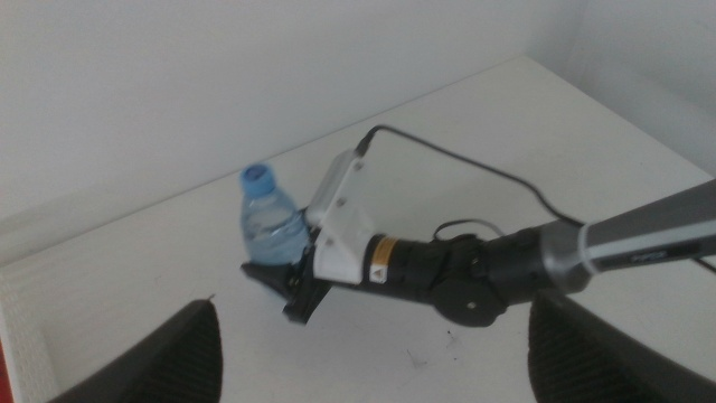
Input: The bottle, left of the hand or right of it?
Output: left
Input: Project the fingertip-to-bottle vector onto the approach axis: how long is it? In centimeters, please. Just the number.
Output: 31.7
